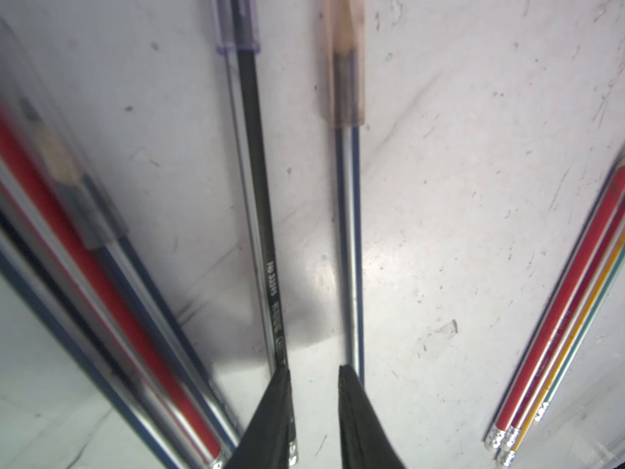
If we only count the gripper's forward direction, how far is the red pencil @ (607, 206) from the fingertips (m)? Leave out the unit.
0.056
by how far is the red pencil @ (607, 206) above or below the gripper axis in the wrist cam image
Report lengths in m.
0.041 up
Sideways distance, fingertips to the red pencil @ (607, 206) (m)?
0.140 right
